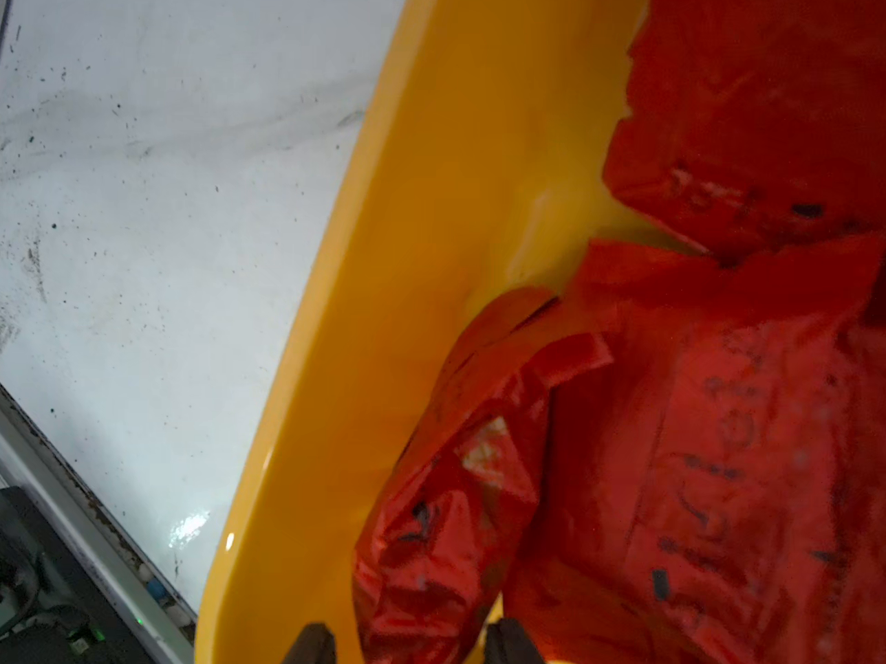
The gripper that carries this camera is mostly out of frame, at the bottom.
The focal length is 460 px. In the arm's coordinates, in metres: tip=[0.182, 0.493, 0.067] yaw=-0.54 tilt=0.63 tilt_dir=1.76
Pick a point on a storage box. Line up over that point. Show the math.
Storage box: at (397, 264)
Spot straight below the gripper: (408, 646)
Error right in the image ~ -0.002 m
Error up in the image ~ 0.073 m
Image right, in the arm's axes = (cos(yaw), sin(yaw)) = (cos(-0.54), sin(-0.54)) = (0.858, -0.514)
Image up, in the arm's axes = (-sin(yaw), cos(yaw)) = (0.514, 0.858)
Move = error right * image right + error up * image up = -0.002 * (0.858, -0.514) + 0.073 * (0.514, 0.858) = (0.036, 0.064) m
Target = tip + move = (0.182, 0.493) + (0.036, 0.064) = (0.218, 0.557) m
Distance to move = sqrt(0.036**2 + 0.064**2) = 0.073 m
Lined up before moving (within 0.02 m)? 0.073 >= 0.02, so no
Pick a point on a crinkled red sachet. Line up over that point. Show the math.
Crinkled red sachet: at (440, 522)
Spot straight below the gripper: (408, 646)
Error right in the image ~ 0.009 m
Error up in the image ~ 0.026 m
Image right, in the arm's axes = (cos(yaw), sin(yaw)) = (cos(-0.54), sin(-0.54)) = (0.858, -0.514)
Image up, in the arm's axes = (-sin(yaw), cos(yaw)) = (0.514, 0.858)
Move = error right * image right + error up * image up = 0.009 * (0.858, -0.514) + 0.026 * (0.514, 0.858) = (0.021, 0.018) m
Target = tip + move = (0.182, 0.493) + (0.021, 0.018) = (0.203, 0.511) m
Distance to move = sqrt(0.021**2 + 0.018**2) = 0.028 m
Lined up before moving (within 0.02 m)? 0.028 >= 0.02, so no
